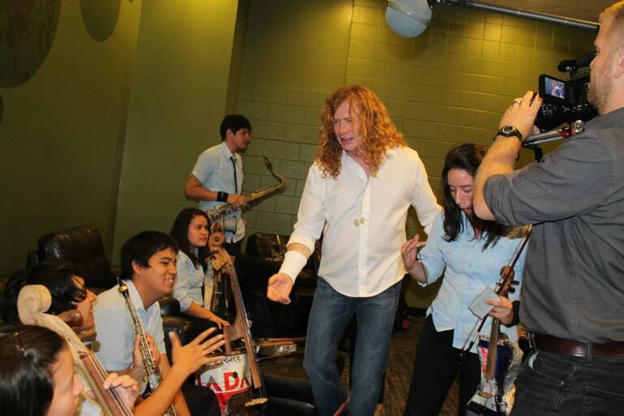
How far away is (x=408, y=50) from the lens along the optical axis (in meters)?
6.76

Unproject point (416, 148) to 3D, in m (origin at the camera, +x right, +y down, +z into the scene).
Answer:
(1.18, -0.66, 6.80)

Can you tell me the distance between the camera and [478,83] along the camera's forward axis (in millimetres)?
6805

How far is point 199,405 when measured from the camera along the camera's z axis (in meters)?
2.52

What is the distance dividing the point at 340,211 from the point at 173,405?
102 centimetres

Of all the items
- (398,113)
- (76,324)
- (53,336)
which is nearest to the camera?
(53,336)

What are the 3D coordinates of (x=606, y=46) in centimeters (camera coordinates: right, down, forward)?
(70, -38, 143)

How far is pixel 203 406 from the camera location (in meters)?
2.54

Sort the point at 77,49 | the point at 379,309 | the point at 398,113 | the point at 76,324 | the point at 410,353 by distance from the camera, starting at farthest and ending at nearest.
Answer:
the point at 398,113
the point at 410,353
the point at 77,49
the point at 379,309
the point at 76,324

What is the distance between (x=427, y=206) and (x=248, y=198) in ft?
9.36

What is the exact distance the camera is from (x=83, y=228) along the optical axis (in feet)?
11.2

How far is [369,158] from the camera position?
2.56 metres

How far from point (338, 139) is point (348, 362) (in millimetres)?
2531

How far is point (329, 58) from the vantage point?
6652 millimetres

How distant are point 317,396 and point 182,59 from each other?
13.1ft

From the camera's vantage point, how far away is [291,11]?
659 cm

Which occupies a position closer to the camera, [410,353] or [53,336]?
[53,336]

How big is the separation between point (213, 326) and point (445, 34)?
4663 mm

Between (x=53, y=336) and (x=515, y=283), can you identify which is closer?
(x=53, y=336)

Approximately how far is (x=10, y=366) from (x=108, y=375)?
0.94 feet

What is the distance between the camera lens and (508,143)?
160cm

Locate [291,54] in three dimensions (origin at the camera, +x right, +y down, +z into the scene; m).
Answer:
(-0.23, -1.67, 6.61)
